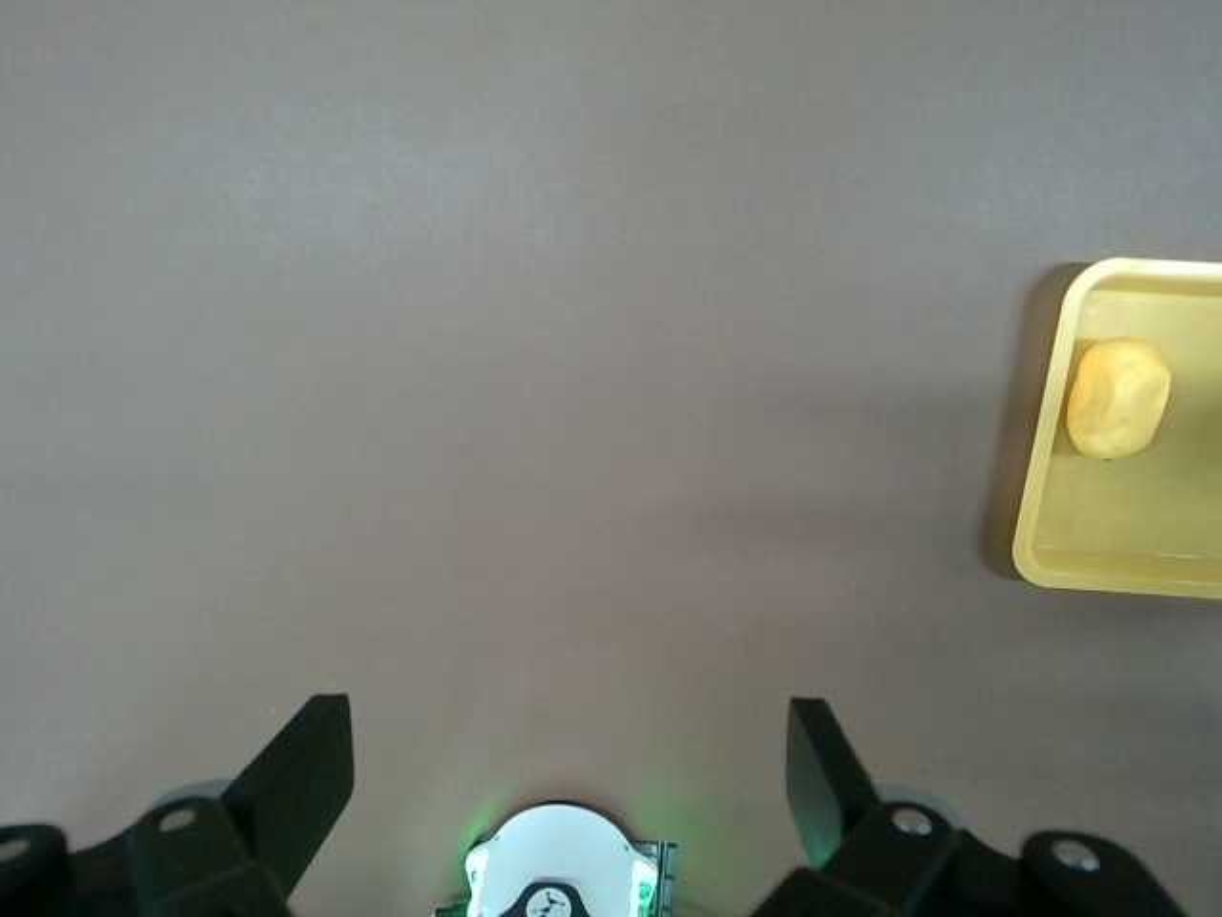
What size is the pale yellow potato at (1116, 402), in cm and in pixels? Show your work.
Real size ≈ 9.1 cm
Opposite edges: (1100, 457), (1136, 338)
Size in the image = √((1136 - 1100)² + (457 - 338)²) = 124 px
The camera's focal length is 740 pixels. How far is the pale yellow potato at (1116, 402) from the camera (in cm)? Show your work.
Depth = focal length × real size / size in the image = 740 × 9.1 / 124 = 54.3 cm
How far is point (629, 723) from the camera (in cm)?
68.1
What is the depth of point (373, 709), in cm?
69.5
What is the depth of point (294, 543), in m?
0.66
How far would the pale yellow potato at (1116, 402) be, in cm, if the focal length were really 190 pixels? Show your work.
Depth = focal length × real size / size in the image = 190 × 9.1 / 124 = 13.9 cm
